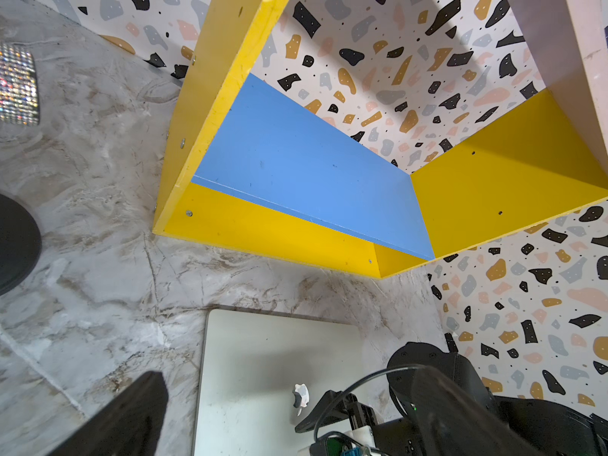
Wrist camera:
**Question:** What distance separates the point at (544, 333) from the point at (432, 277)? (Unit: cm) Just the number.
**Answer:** 28.4

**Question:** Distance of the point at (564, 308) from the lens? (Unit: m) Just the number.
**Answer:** 0.624

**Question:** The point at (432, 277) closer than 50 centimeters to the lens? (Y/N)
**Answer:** N

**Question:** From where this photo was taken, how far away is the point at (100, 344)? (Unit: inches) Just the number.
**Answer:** 10.3

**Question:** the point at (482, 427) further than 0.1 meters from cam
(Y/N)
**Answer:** N

